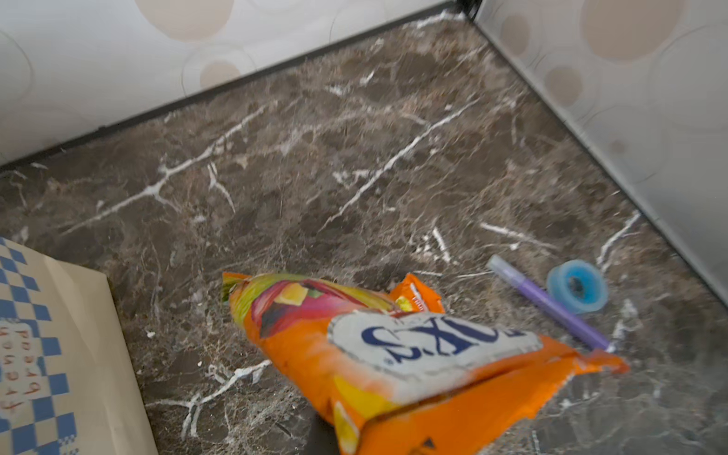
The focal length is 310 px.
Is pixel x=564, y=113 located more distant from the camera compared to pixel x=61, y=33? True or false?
true
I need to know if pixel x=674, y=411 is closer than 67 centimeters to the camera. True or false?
true
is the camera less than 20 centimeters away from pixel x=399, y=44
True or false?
false
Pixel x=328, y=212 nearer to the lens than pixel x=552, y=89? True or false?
true
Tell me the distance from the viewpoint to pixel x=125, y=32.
around 32.3 centimeters
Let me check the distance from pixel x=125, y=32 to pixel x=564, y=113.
around 59.9 centimeters
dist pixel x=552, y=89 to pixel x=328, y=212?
around 40.3 centimeters
